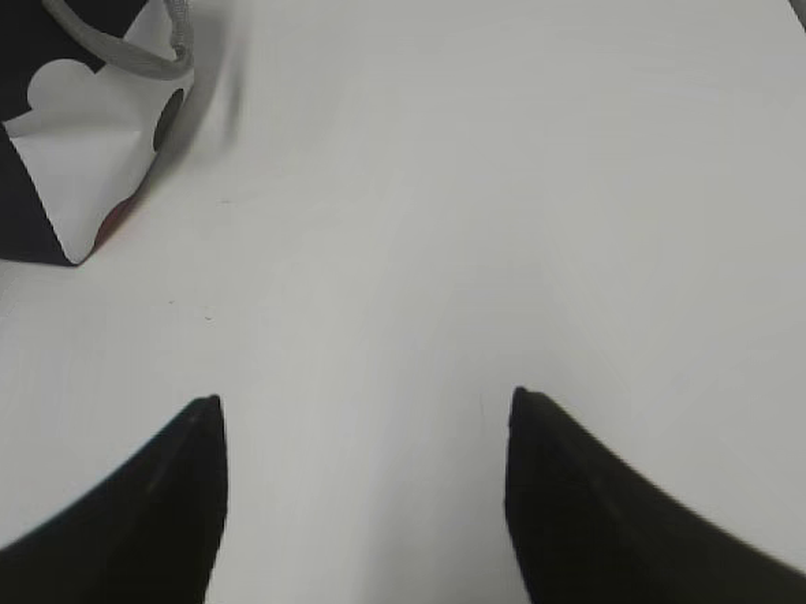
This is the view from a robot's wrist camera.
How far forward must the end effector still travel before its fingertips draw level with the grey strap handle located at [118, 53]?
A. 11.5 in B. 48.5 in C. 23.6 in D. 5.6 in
A
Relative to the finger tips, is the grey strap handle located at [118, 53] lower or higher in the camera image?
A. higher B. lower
A
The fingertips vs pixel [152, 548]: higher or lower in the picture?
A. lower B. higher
B
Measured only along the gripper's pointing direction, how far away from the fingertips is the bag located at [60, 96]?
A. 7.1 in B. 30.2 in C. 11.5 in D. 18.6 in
C
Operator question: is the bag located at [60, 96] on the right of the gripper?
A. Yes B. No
B
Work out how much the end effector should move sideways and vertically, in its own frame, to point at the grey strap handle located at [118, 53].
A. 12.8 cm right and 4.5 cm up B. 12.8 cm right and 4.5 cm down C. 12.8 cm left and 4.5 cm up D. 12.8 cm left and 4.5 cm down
C
